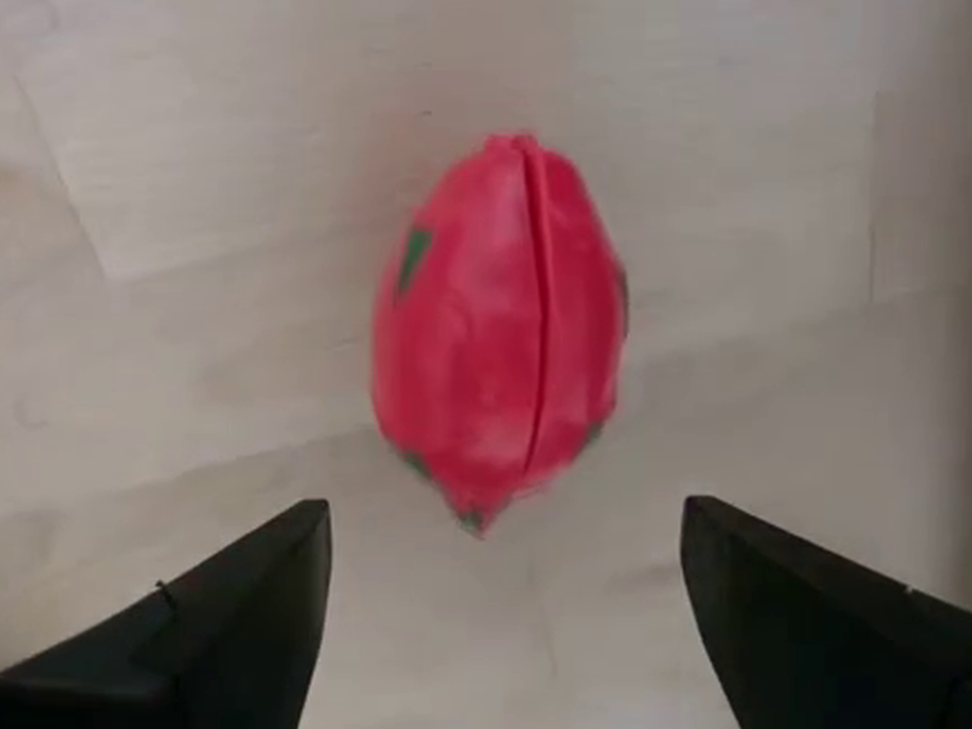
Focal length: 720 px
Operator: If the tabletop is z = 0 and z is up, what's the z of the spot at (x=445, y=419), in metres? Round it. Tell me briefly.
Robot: Measured up from the tabletop, the spot at (x=445, y=419) is at 0.04 m.
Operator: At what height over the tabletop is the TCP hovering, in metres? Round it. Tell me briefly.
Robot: To bring its tips level with the tabletop, the hand must descend 0.07 m.
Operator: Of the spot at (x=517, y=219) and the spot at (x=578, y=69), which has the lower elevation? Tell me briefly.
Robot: Of the spot at (x=517, y=219) and the spot at (x=578, y=69), the spot at (x=578, y=69) is lower.
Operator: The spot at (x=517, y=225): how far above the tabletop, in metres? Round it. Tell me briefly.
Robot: Measured up from the tabletop, the spot at (x=517, y=225) is at 0.04 m.
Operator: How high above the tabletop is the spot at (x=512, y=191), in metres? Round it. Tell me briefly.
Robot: Relative to the tabletop, the height of the spot at (x=512, y=191) is 0.04 m.
